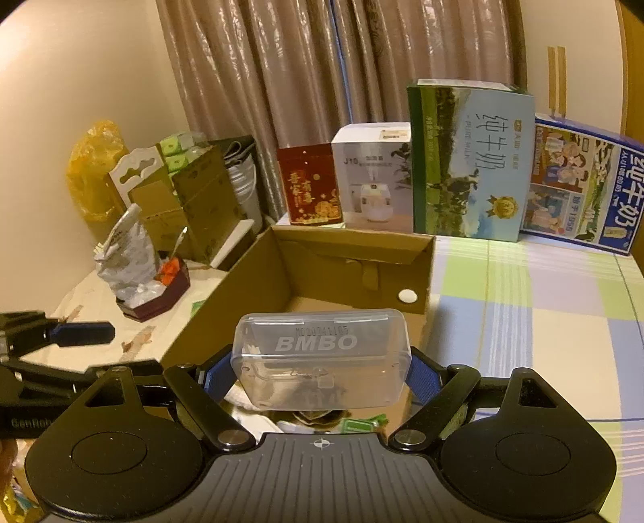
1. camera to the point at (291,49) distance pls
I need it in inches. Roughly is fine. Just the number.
44
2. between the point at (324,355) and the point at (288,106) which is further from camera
point at (288,106)
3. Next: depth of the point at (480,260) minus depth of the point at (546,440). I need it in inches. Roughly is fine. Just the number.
16
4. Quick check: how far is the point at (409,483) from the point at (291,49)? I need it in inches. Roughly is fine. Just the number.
61
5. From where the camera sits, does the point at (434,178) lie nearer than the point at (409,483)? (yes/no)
No
